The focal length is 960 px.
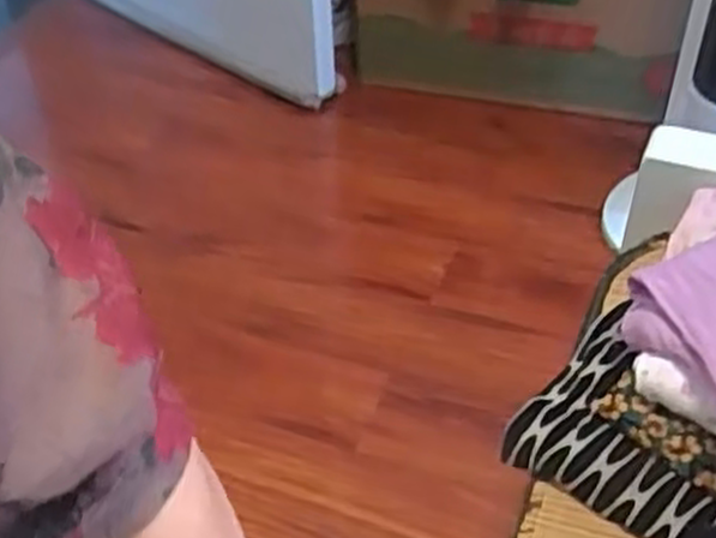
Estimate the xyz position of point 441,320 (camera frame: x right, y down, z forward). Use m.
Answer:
(0.115, 0.074, 1.347)

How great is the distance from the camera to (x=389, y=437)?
121.9cm

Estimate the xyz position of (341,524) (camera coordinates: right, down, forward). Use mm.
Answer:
(-20, 305, 1117)

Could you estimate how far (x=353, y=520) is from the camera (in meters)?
1.123

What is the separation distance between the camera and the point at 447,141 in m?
1.670

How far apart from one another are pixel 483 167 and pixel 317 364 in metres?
0.495

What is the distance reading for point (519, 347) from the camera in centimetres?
130.9

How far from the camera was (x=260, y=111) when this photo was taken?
182.4 centimetres

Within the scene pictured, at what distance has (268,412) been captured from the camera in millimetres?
1275

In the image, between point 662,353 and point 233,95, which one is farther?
point 233,95

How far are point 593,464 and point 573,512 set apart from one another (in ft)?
0.117

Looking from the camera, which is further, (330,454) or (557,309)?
(557,309)

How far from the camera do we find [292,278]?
1.468 m

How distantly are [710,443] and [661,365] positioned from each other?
0.059 meters

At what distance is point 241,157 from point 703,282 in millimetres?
1272

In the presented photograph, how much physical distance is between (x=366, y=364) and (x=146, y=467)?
0.958 meters

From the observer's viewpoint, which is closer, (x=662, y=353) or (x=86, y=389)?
(x=86, y=389)

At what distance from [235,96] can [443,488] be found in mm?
969

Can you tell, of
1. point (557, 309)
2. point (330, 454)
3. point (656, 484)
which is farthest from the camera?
point (557, 309)

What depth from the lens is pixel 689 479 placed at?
2.076 ft

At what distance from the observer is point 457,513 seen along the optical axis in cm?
113.0

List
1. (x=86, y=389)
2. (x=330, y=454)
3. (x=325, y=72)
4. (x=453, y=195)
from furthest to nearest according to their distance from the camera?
(x=325, y=72) → (x=453, y=195) → (x=330, y=454) → (x=86, y=389)

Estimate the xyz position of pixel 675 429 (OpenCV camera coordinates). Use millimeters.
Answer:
(210, 108, 644)
